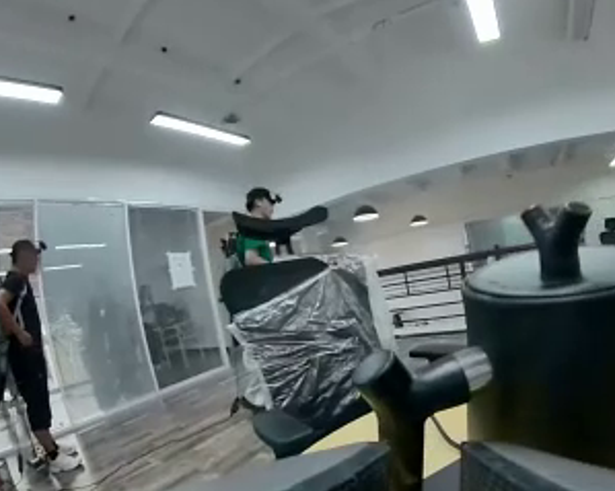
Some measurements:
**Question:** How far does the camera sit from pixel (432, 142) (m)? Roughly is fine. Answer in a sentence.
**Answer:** In camera coordinates, pixel (432, 142) has a depth of 3.68 meters.

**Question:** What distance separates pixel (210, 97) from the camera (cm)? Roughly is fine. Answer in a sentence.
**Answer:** From the viewpoint of this photo, pixel (210, 97) is 445 centimeters away.

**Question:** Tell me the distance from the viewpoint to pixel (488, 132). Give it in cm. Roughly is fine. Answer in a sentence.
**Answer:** Seen from the camera, pixel (488, 132) lies at a depth of 322 centimeters.

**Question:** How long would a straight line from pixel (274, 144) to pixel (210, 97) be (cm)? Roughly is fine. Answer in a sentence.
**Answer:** Pixel (210, 97) lies at a distance from pixel (274, 144) of about 130 centimeters.

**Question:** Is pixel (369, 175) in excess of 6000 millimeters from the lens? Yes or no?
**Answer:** no

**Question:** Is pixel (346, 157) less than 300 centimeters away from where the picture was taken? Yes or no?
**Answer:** no

